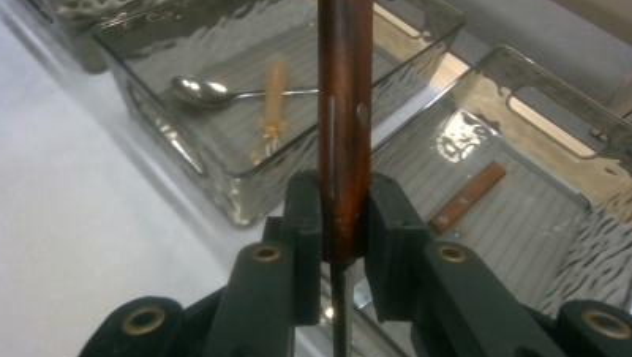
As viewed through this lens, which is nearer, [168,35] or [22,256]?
[22,256]

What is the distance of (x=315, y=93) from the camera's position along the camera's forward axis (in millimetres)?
327

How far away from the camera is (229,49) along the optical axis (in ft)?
1.069

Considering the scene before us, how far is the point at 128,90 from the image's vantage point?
234 mm

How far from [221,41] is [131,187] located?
0.154m

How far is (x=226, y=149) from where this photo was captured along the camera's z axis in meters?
0.277

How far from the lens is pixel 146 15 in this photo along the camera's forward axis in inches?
9.43

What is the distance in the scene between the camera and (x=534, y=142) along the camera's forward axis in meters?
0.320

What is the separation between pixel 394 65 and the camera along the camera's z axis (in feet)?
1.208

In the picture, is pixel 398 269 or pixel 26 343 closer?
pixel 398 269

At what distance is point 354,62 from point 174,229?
203mm

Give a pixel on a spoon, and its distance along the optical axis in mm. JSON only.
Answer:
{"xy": [212, 90], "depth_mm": 284}

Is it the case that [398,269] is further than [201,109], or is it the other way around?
[201,109]

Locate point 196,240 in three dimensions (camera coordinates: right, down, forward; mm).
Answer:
(-83, 43, 237)

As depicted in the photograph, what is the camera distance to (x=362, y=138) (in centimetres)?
7.9

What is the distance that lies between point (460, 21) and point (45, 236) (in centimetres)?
36.4

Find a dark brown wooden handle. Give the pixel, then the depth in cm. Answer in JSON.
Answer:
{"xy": [343, 97], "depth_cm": 7.8}

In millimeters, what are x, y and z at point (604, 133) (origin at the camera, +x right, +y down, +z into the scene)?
(229, -36, 276)

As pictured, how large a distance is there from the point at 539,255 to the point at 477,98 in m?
0.152
